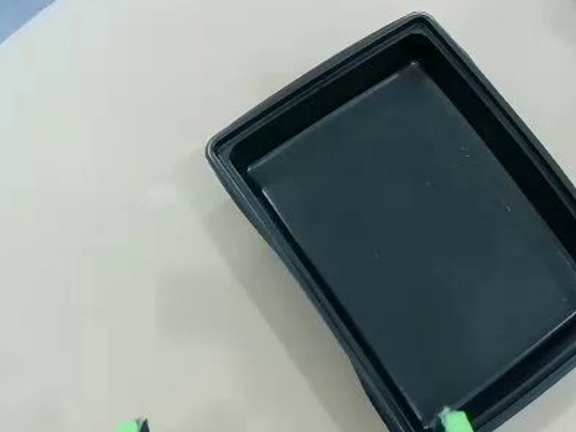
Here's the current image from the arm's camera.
what is distance of the spot at (311, 358) to the camera
(in metres) Answer in a sentence.
The depth of the spot at (311, 358) is 0.255 m.
What's the distance from my viewpoint to the spot at (384, 299), in metres? Answer in a sentence.
By my estimate, the spot at (384, 299) is 0.258 m from the camera.
What is the distance between the camera and the spot at (353, 265), in metres? Answer in a sentence.
From the lens, the spot at (353, 265) is about 0.264 m away.
Please tell me the depth of the spot at (195, 428) as seen from the camera. (in metres) Answer in a sentence.
The estimated depth of the spot at (195, 428) from the camera is 0.252 m.
